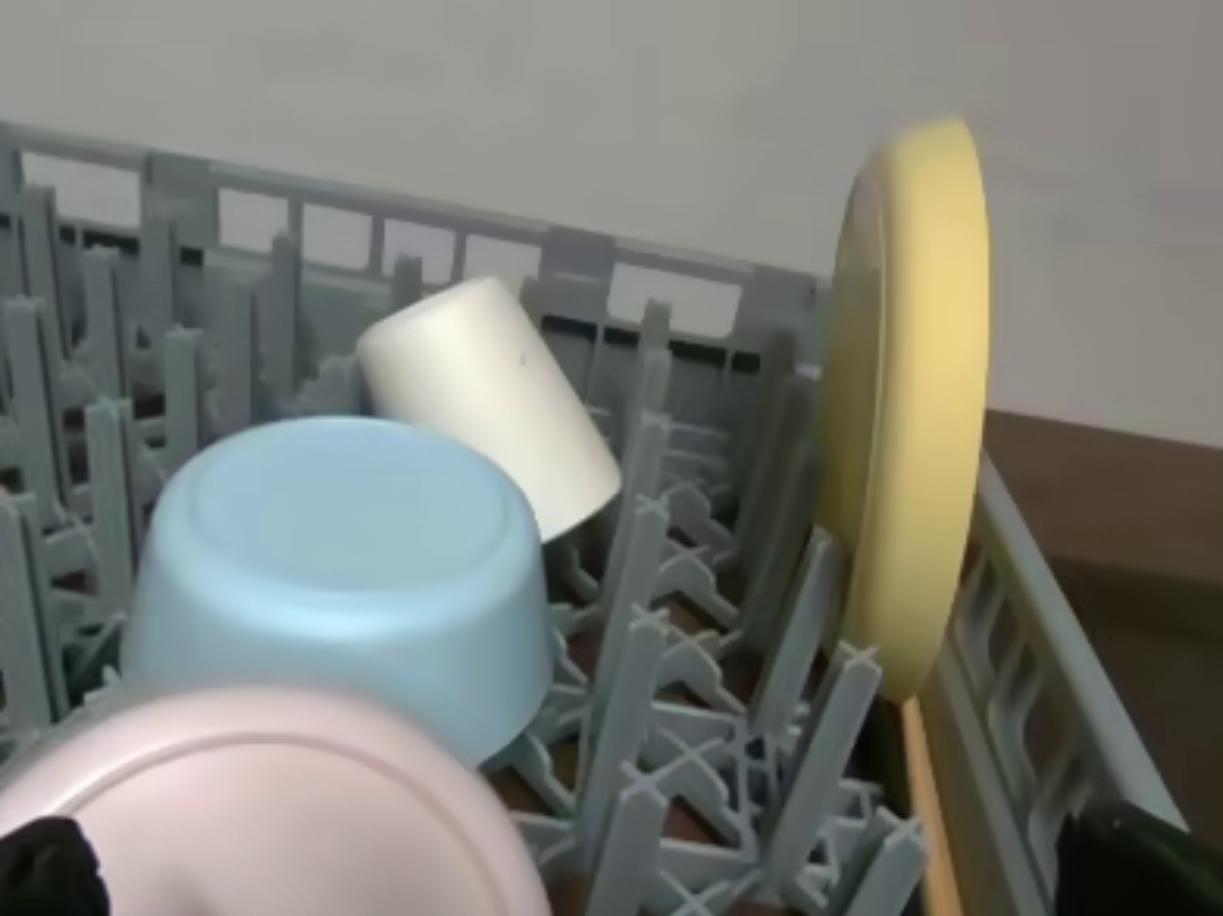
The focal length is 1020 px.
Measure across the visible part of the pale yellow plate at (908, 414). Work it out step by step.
Actual span ~ 16.0 cm
Opposite edges: (892, 701), (916, 127)
Apparent span = sqrt((916 - 892)**2 + (701 - 127)**2) = 575 px
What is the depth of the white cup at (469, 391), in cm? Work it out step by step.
Actual span ~ 9.1 cm
Opposite edges: (415, 303), (557, 535)
Apparent span = sqrt((557 - 415)**2 + (535 - 303)**2) = 272 px
Distance = focal length * actual span / apparent span = 1020 * 9.1 / 272 = 34.1 cm
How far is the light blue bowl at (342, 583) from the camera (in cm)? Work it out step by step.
Actual span ~ 10.2 cm
Opposite edges: (153, 526), (548, 621)
Apparent span = sqrt((548 - 153)**2 + (621 - 526)**2) = 406 px
Distance = focal length * actual span / apparent span = 1020 * 10.2 / 406 = 25.6 cm
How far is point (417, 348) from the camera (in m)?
0.330
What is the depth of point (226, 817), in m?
0.153
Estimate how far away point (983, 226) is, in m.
0.253
